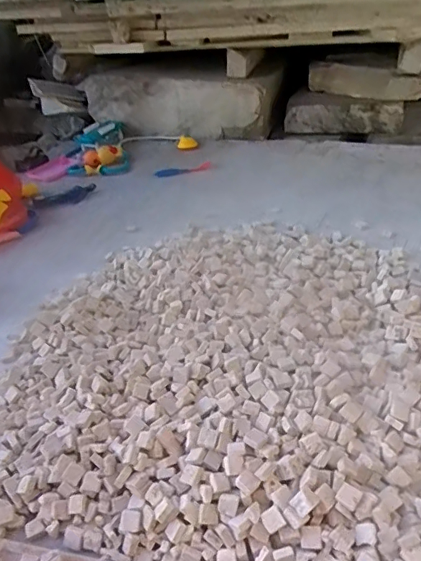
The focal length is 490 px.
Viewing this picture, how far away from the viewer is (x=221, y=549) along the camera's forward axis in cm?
38.3

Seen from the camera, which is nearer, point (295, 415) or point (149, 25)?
point (295, 415)

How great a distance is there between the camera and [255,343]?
1.729 ft

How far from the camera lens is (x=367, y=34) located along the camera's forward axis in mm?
1000

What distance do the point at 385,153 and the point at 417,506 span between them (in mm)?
784

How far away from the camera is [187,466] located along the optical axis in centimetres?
42.1

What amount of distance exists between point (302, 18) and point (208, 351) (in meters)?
0.780

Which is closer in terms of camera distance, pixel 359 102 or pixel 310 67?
pixel 359 102

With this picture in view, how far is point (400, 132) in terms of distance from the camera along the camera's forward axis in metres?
1.106

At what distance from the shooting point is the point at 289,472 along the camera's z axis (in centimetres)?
39.8

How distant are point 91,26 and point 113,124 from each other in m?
0.219

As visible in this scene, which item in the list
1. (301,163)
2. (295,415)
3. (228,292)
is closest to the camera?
(295,415)

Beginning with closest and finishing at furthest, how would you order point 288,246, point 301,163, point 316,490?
1. point 316,490
2. point 288,246
3. point 301,163

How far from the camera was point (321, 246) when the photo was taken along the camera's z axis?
0.689 m

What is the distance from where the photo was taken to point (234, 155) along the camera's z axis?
3.419 feet

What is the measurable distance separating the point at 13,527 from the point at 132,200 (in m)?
0.628

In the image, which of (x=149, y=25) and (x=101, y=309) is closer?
(x=101, y=309)

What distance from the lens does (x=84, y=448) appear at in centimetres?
45.7

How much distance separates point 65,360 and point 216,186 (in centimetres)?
49.6

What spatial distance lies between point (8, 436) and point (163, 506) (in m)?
0.194

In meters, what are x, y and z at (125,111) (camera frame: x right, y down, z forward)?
(-0.200, -0.399, 1.164)

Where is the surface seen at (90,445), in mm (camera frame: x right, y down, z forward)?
(-113, 155, 458)

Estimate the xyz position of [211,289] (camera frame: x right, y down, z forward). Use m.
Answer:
(0.001, 0.012, 0.619)
